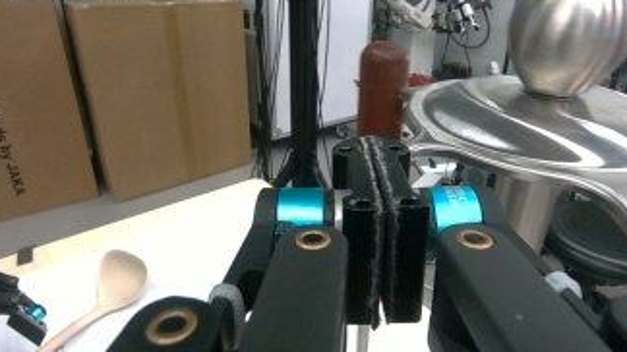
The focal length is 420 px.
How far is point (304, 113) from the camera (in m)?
1.627
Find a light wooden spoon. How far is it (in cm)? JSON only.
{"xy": [122, 271], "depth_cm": 58.1}
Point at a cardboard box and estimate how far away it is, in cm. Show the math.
Position in the image: (159, 47)
Endpoints: (87, 101), (247, 92)
Apparent span = sqrt((247 - 87)**2 + (101 - 92)**2) = 160 px
Physical span ~ 76.1 cm
Distance = focal length * physical span / apparent span = 420 * 76.1 / 160 = 199.8 cm
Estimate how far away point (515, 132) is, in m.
0.115
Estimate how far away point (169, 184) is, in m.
2.136
